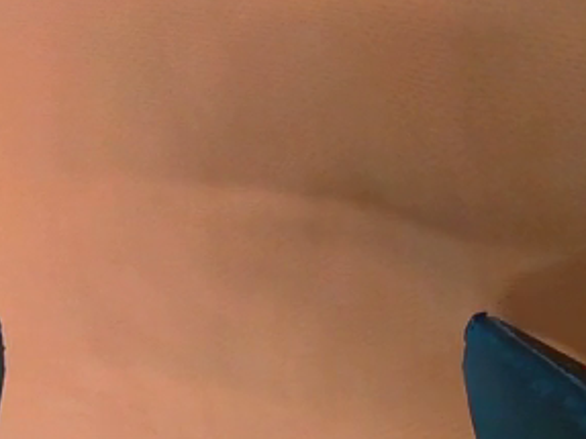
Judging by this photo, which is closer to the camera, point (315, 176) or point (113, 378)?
point (315, 176)

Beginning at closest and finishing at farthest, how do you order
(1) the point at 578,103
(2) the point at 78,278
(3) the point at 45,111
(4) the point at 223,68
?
(1) the point at 578,103 → (4) the point at 223,68 → (3) the point at 45,111 → (2) the point at 78,278

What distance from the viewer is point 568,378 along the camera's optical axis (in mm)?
110

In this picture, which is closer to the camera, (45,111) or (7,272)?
(45,111)

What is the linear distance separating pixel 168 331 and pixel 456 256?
0.250 ft

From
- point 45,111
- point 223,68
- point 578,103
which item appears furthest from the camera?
point 45,111

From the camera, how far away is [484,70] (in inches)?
5.48

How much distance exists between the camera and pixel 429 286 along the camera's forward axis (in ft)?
0.54

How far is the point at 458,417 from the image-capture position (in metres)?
0.18

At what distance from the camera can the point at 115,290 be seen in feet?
0.65

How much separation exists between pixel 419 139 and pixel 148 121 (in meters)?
0.06

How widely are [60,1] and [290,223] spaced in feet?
0.22

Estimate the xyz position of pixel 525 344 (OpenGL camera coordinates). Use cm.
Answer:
(3.6, -1.9, -12.7)

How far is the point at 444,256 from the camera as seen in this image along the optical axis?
159 mm

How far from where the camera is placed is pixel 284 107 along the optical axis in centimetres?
15.6

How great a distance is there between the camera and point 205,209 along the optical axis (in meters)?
0.17

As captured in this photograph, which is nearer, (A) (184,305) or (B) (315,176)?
(B) (315,176)

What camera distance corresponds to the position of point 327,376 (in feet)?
0.61

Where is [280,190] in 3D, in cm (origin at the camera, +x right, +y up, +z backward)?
(-0.3, 0.6, -16.5)

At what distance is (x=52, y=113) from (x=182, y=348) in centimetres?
6.5

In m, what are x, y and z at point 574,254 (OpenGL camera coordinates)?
(0.051, -0.006, -0.149)

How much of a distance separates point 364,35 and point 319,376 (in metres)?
0.08

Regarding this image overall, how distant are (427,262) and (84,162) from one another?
0.261 ft
